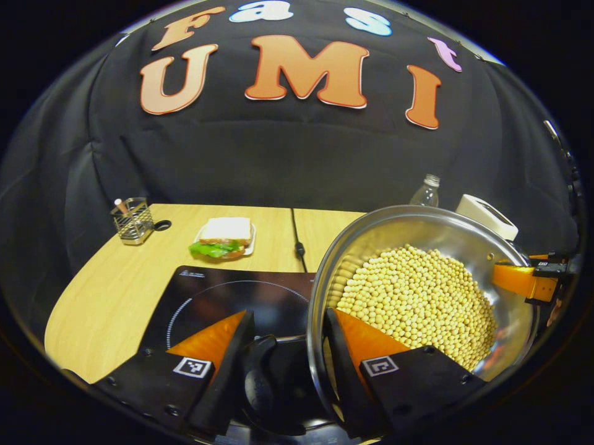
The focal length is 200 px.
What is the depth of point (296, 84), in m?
0.404
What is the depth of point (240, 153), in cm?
55.2
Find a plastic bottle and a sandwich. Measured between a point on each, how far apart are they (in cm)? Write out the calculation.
Plastic bottle: at (425, 196), depth ≈ 30.5 cm
Sandwich: at (224, 237), depth ≈ 39.5 cm
Offset in the image plane ≈ 40.4 cm
Depth offset = 39.5 − 30.5 = 9.0 cm
Distance = √(offset in the image plane² + depth offset²) = √(40.4² + 9.0²) = 41.4 cm
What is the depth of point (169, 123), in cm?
47.2
